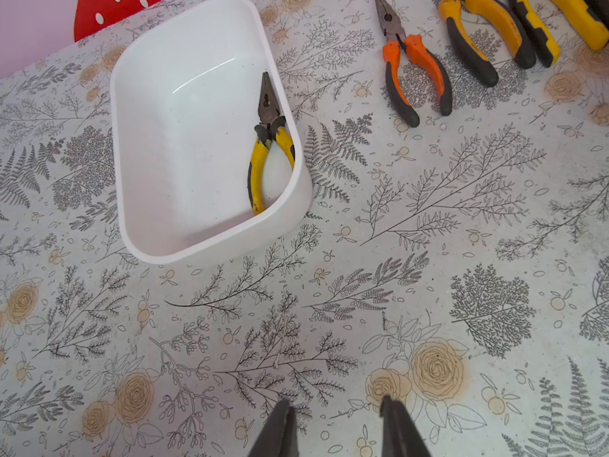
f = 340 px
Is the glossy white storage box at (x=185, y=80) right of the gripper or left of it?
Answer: left
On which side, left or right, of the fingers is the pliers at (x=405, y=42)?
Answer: right
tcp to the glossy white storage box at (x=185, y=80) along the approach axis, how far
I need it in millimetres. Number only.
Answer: 333
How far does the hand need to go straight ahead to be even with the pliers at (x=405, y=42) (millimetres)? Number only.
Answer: 291
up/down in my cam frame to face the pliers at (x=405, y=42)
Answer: up
